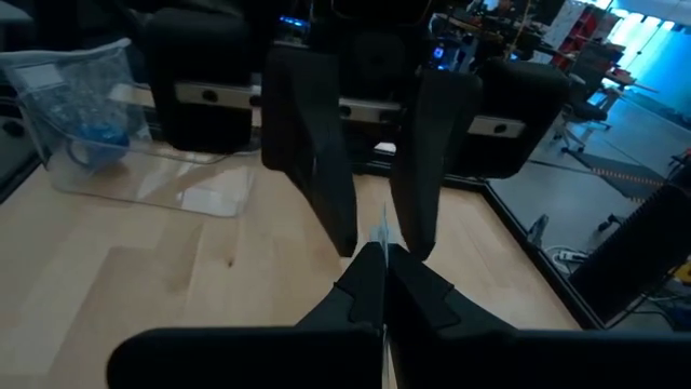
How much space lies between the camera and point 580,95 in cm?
413.9

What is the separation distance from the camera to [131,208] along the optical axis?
0.425 m

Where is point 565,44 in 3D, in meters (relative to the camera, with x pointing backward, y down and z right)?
(-4.278, -1.863, 2.662)

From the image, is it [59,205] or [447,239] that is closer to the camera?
[59,205]

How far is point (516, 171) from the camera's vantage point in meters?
0.204

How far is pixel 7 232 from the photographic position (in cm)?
35.2

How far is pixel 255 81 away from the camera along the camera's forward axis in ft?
0.545

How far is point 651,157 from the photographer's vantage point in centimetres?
400.5

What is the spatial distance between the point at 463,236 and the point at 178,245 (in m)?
0.431

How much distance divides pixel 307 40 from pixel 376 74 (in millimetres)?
40

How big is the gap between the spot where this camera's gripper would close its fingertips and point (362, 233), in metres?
0.410

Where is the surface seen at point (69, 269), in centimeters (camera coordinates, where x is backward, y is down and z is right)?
(-34.1, 7.2, -27.4)

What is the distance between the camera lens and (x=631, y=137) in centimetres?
431.7

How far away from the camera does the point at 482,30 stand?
4255 mm

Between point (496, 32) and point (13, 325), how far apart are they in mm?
4808

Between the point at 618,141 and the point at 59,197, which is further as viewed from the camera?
the point at 618,141

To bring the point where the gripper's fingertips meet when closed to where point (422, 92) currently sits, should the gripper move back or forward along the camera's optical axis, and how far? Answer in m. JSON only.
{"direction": "forward", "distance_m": 0.041}

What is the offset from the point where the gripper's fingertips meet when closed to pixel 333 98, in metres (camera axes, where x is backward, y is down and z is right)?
(-0.034, -0.058, -0.017)

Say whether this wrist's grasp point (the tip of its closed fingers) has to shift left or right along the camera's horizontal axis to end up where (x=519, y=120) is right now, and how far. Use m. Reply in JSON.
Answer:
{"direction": "right", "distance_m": 0.078}

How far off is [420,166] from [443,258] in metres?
0.421

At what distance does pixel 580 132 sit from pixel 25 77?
5.075 m

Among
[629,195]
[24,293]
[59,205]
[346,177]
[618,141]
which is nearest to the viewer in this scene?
[346,177]

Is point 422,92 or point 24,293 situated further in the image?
point 24,293

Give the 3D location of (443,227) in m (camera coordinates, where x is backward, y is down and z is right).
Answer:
(-0.591, 0.052, 0.159)

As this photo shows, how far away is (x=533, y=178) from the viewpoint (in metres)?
3.101

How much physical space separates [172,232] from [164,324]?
12.3 cm

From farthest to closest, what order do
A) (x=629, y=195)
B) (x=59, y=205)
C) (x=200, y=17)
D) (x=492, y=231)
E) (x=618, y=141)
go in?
(x=618, y=141)
(x=629, y=195)
(x=492, y=231)
(x=59, y=205)
(x=200, y=17)
